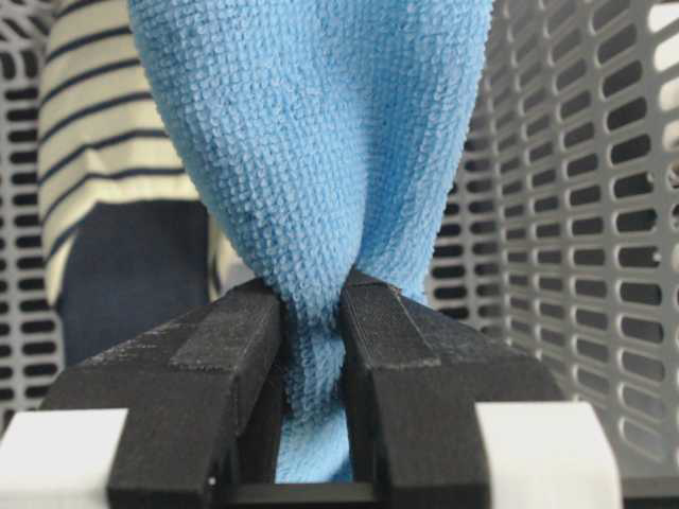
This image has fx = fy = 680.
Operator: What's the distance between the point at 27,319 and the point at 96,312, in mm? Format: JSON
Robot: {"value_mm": 131}
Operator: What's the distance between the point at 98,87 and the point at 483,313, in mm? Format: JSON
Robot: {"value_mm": 300}
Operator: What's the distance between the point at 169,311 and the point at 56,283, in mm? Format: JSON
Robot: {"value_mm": 63}
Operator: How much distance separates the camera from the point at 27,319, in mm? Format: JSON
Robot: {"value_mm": 466}
